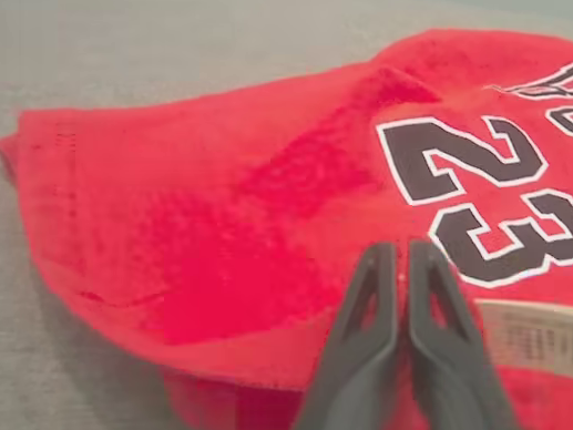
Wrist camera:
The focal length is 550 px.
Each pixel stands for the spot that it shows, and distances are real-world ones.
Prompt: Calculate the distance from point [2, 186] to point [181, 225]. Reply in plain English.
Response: The vector from point [2, 186] to point [181, 225] has a length of 2.9 in.

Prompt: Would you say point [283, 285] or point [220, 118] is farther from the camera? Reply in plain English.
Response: Depth comparison of point [283, 285] and point [220, 118]: the farther is point [220, 118].

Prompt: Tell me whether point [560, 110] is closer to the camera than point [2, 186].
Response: No

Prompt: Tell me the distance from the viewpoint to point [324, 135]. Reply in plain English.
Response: The depth of point [324, 135] is 8.8 in.

